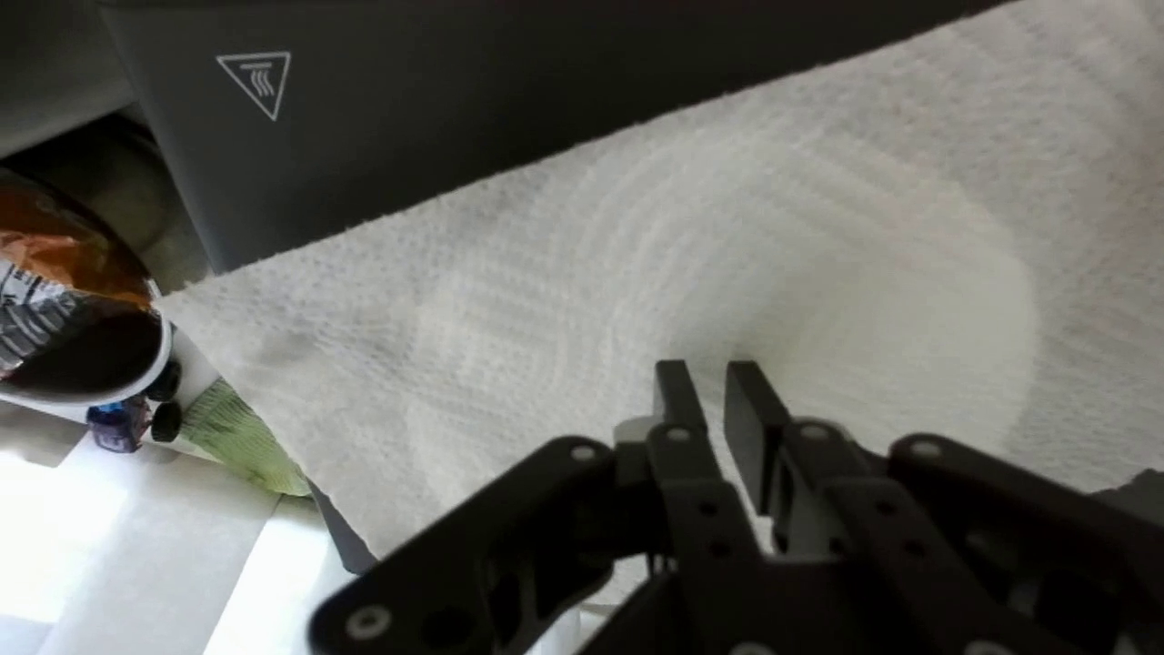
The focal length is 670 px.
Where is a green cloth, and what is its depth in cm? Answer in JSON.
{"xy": [224, 428], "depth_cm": 49.4}
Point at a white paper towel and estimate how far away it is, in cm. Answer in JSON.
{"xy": [875, 226], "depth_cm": 15.1}
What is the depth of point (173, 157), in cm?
16.2
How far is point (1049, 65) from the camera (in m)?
0.135
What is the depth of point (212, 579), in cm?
46.5
